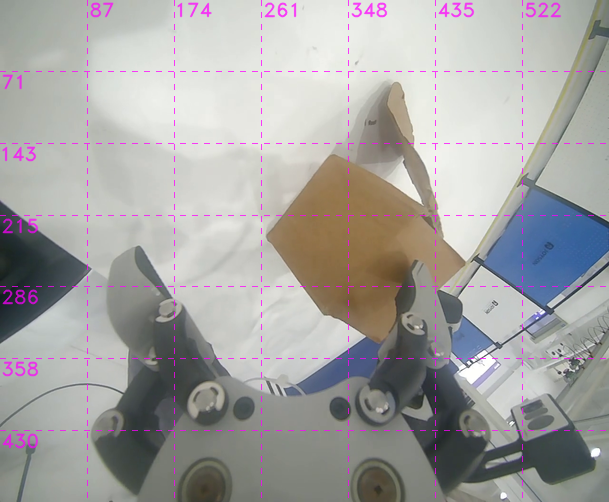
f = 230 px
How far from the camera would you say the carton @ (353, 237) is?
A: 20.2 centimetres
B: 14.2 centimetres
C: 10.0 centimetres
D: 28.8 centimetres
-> B
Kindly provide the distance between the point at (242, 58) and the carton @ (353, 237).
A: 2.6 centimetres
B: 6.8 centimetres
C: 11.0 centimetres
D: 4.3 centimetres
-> C
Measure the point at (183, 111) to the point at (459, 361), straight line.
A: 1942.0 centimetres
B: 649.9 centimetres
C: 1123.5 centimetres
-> B
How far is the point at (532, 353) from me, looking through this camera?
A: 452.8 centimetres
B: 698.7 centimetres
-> A
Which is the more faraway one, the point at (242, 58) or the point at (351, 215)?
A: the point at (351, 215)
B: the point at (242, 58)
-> A
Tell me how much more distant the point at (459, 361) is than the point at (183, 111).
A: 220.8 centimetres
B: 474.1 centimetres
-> B
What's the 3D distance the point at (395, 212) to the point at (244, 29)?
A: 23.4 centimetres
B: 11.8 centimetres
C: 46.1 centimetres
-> B
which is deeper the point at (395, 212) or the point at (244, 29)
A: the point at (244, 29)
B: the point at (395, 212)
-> B
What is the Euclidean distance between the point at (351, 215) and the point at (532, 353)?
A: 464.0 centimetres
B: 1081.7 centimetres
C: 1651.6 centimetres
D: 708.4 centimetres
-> D
